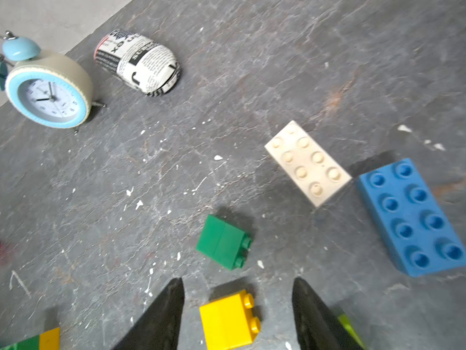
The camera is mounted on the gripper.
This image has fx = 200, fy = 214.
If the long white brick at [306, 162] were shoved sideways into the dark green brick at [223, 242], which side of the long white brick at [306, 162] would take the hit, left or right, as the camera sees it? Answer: Left.
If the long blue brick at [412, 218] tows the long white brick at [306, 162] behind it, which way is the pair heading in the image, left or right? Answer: Right.
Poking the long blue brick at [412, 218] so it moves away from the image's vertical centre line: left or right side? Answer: Left.
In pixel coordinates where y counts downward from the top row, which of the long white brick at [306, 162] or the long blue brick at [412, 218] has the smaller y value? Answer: The long white brick.
